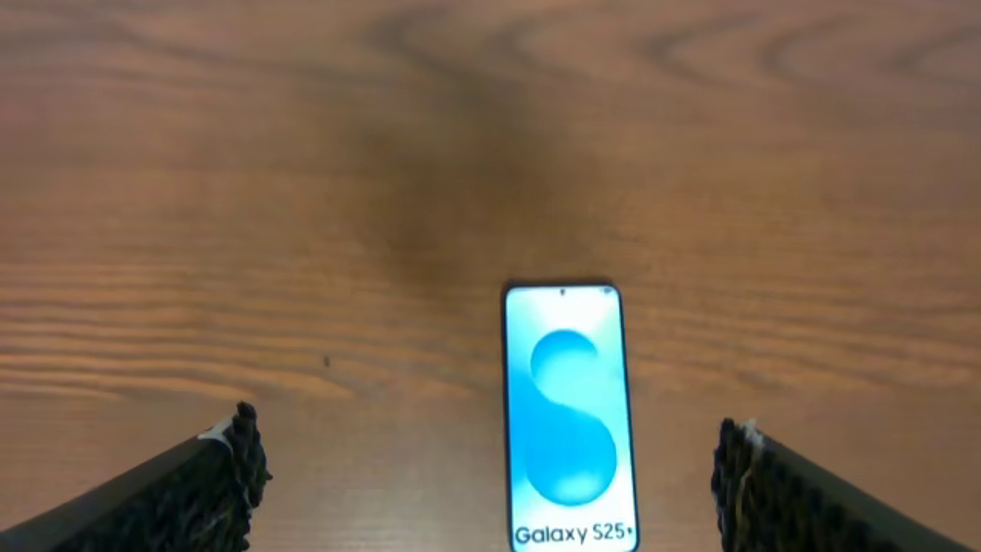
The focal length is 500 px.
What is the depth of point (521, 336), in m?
0.305
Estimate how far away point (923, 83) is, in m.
0.382
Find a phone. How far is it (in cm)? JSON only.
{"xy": [567, 388], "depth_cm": 29.9}
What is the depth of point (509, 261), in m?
0.324
